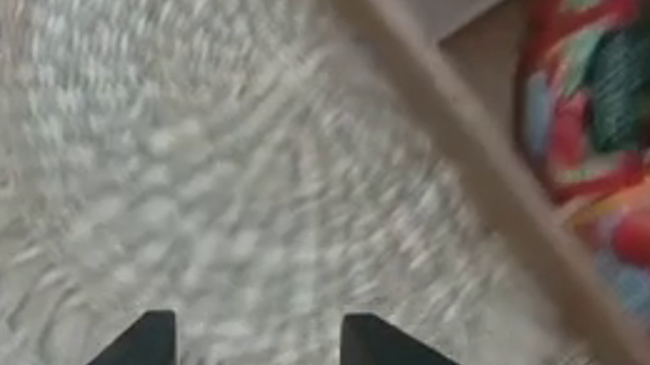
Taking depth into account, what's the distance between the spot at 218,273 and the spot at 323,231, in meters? roughly 0.047 metres
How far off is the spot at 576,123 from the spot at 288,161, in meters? roughly 0.112 metres
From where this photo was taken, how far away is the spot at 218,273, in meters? roughly 0.340 metres
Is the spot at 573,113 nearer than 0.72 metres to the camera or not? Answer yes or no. yes
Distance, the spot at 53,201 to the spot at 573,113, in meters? roughly 0.209 metres
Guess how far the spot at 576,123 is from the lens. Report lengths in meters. roughly 0.303 metres
